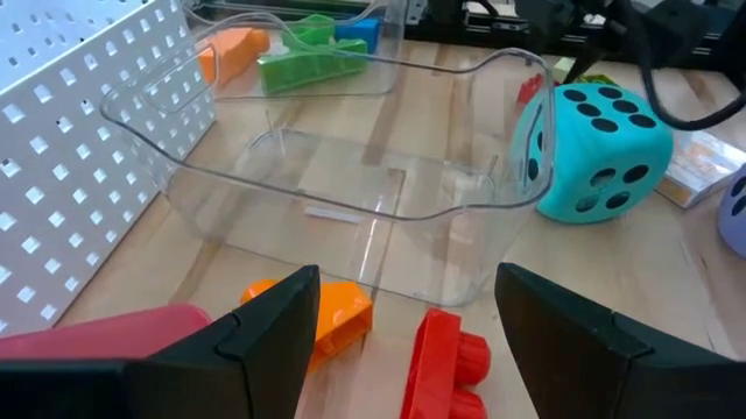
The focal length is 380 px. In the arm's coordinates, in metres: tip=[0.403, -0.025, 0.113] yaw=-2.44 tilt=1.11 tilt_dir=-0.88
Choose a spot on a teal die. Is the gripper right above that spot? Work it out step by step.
Teal die: pixel (612, 137)
Going straight down, the gripper lands at: (390, 413)
Error right in the image: about 0.144 m
Error up in the image: about 0.143 m
Image right, in the arm's axes = (cos(yaw), sin(yaw)) = (cos(-2.44), sin(-2.44)) = (-0.764, -0.645)
Image up, in the arm's axes = (-sin(yaw), cos(yaw)) = (0.645, -0.764)
Move = error right * image right + error up * image up = 0.144 * (-0.764, -0.645) + 0.143 * (0.645, -0.764) = (-0.018, -0.202) m
Target = tip + move = (0.403, -0.025) + (-0.018, -0.202) = (0.385, -0.227) m
Distance to move = sqrt((-0.018)^2 + (-0.202)^2) = 0.203 m
Lined up (within 0.02 m)? 0.203 >= 0.02, so no
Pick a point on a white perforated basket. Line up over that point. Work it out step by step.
White perforated basket: pixel (63, 141)
Going straight down, the gripper lands at: (390, 413)
Error right in the image: about -0.197 m
Error up in the image: about 0.123 m
Image right, in the arm's axes = (cos(yaw), sin(yaw)) = (cos(-2.44), sin(-2.44)) = (-0.764, -0.645)
Image up, in the arm's axes = (-sin(yaw), cos(yaw)) = (0.645, -0.764)
Move = error right * image right + error up * image up = -0.197 * (-0.764, -0.645) + 0.123 * (0.645, -0.764) = (0.230, 0.033) m
Target = tip + move = (0.403, -0.025) + (0.230, 0.033) = (0.633, 0.008) m
Distance to move = sqrt(0.230^2 + 0.033^2) = 0.232 m
Lined up already (within 0.02 m)? 0.232 >= 0.02, so no
